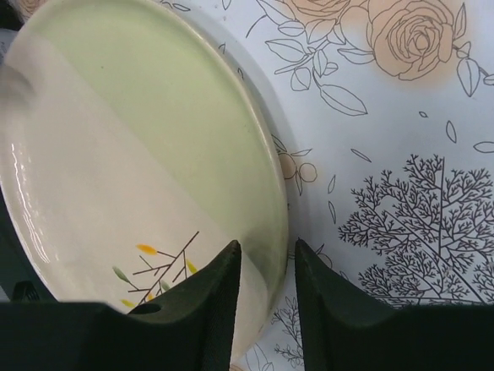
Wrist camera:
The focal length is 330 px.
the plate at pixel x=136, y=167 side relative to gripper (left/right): Left.
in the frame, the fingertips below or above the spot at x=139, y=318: Above.
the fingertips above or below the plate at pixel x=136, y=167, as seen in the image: Below.
